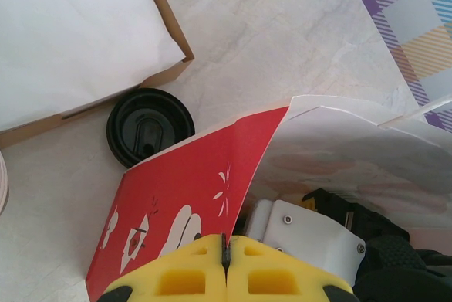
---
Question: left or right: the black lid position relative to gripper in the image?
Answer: left

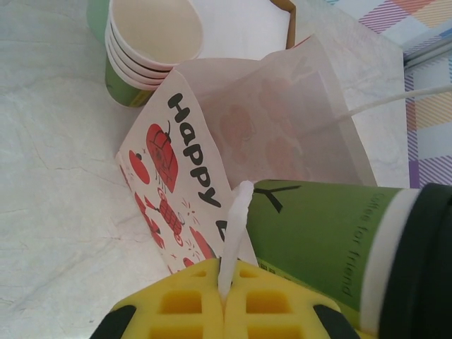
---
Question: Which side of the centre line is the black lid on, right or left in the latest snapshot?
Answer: right

